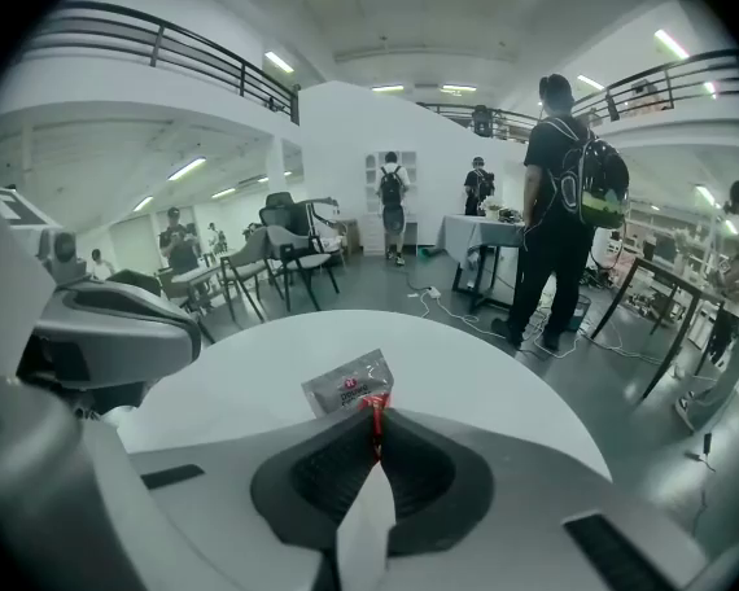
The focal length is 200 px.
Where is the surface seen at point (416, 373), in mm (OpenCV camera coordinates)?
(52, 86, 200)

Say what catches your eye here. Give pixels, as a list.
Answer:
- packet (348, 384)

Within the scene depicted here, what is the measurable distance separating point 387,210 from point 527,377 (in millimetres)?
3046

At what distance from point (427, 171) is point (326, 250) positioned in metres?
2.615

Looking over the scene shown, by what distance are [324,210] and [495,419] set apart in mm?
3341

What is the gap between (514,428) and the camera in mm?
124

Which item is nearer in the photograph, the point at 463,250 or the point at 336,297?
the point at 463,250

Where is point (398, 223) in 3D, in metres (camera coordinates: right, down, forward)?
(0.447, -1.125, 2.953)

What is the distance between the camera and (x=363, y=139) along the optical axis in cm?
333.8

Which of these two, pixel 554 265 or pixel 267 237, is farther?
pixel 267 237

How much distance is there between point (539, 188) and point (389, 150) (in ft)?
11.170

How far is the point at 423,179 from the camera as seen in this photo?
3.500m

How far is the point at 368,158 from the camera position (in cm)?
344.8

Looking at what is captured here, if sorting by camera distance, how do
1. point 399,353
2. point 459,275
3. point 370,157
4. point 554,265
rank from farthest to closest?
point 370,157 → point 459,275 → point 554,265 → point 399,353

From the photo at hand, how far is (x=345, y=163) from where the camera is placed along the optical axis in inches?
141.28

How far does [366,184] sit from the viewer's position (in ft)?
12.093

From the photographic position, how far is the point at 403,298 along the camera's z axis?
1.968m

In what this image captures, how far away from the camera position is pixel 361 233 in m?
4.164
